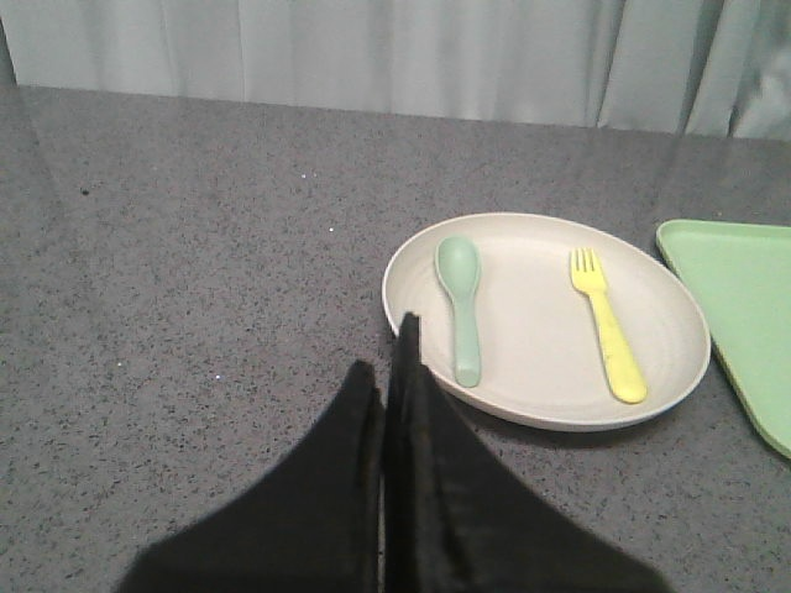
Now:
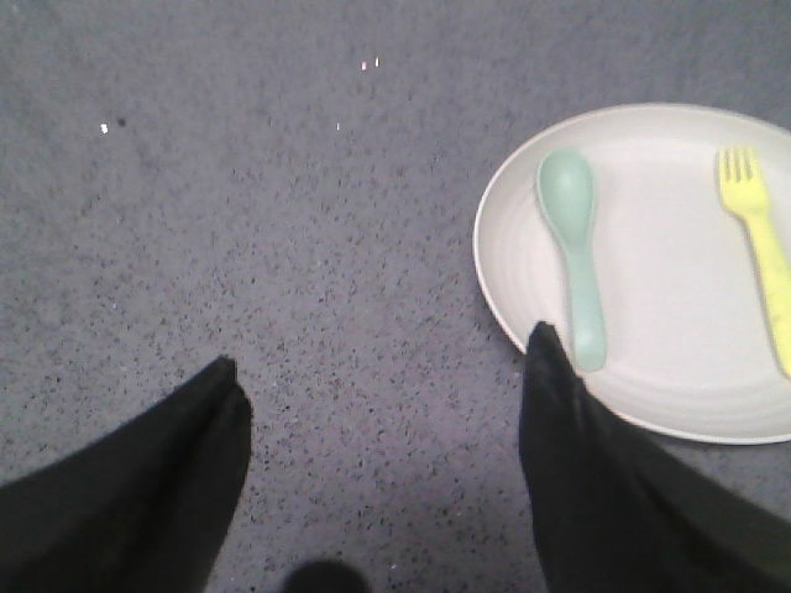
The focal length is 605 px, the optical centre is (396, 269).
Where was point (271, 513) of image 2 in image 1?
[180, 485]
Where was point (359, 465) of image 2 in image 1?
[266, 451]
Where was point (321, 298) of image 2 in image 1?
[248, 328]
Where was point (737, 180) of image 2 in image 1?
[584, 271]
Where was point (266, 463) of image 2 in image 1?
[180, 447]
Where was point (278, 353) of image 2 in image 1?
[204, 366]
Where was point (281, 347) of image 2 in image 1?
[207, 362]
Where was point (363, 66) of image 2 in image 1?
[303, 176]
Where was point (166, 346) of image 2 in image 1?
[99, 355]
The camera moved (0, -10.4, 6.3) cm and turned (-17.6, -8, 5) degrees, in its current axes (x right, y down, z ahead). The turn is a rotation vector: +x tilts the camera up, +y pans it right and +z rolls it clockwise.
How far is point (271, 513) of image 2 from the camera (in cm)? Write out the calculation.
In image 1: (180, 485)
Lens distortion: small
Without the rotation = (180, 485) rotated by (17.6, 8, -5) degrees = (291, 299)
Shift in y = 299 − 513 = -214 px
Pixels from centre = 299 − 269 = 30 px
Depth = (focal length × move down − pixels from centre × move ahead) / shift = (605 × (-10.4) − 30 × 6.3) / (-214) = (-6292 − 189) / (-214) = -6481 / (-214) = 30.3 cm
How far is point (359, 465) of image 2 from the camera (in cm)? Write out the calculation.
In image 1: (266, 451)
Lens distortion: small
Without the rotation = (266, 451) rotated by (17.6, 8, -5) degrees = (364, 265)
Shift in y = 265 − 465 = -200 px
Pixels from centre = 265 − 269 = -4 px
Depth = (focal length × move down − pixels from centre × move ahead) / shift = (605 × (-10.4) − (-4) × 6.3) / (-200) = (-6292 − (-25.2)) / (-200) = -6266.8 / (-200) = 31.3 cm
